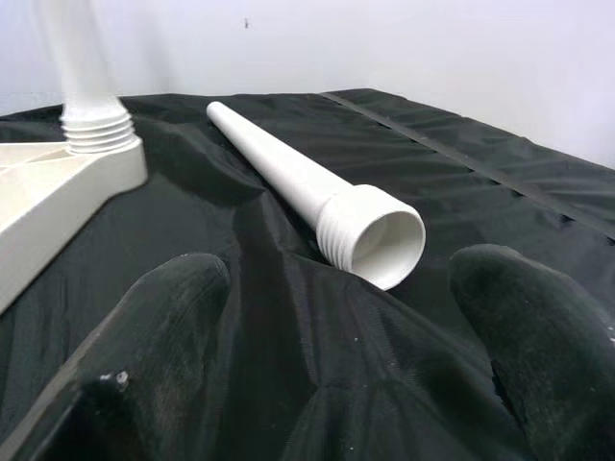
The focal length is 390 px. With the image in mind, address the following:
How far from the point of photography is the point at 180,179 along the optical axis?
29.9cm

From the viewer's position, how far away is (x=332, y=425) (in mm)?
109

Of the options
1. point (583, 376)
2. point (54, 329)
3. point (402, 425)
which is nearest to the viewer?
point (583, 376)

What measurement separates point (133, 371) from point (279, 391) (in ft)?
0.241

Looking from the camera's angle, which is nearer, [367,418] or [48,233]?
[367,418]

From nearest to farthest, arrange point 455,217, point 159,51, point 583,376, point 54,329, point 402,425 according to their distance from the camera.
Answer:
1. point 583,376
2. point 402,425
3. point 54,329
4. point 455,217
5. point 159,51

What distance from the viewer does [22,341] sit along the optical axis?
161 mm

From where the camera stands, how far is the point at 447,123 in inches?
17.17

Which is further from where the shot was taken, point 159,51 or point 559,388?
point 159,51

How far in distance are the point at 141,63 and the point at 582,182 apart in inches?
19.84

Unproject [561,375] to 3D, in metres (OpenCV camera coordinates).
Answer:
(0.042, 0.025, 0.064)

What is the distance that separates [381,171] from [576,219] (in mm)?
138

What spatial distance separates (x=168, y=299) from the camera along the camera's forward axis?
72 millimetres

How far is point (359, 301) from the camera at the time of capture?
0.496ft

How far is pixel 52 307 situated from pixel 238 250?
3.51 inches

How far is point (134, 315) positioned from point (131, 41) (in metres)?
0.525

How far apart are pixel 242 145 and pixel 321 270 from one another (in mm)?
182

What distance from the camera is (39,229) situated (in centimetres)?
20.2

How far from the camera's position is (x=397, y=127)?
1.450 feet

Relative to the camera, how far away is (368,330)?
0.138m

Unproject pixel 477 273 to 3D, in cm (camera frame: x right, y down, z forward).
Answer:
(3.9, 1.2, 9.0)

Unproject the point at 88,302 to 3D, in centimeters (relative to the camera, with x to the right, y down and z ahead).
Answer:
(-10.3, 3.8, 18.3)

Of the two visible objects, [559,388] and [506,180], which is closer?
[559,388]
